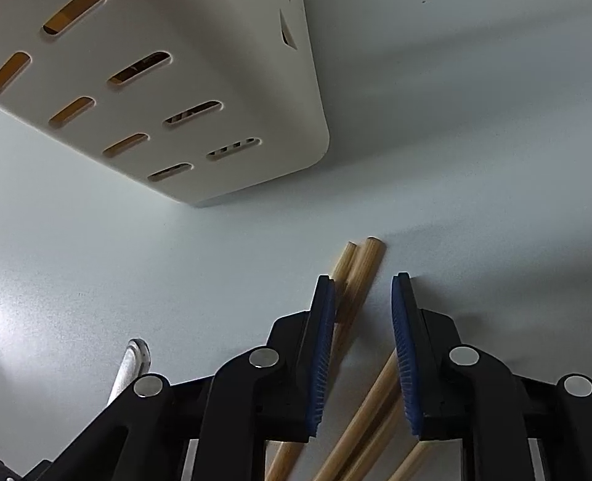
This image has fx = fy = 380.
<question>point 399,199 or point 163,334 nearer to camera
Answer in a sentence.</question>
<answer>Point 399,199 is nearer the lens.</answer>
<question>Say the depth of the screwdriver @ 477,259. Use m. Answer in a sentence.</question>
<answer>This image doesn't seem to have a screwdriver in it.</answer>
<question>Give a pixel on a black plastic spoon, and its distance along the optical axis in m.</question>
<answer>I can't see the black plastic spoon here.</answer>
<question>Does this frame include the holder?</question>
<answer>yes</answer>
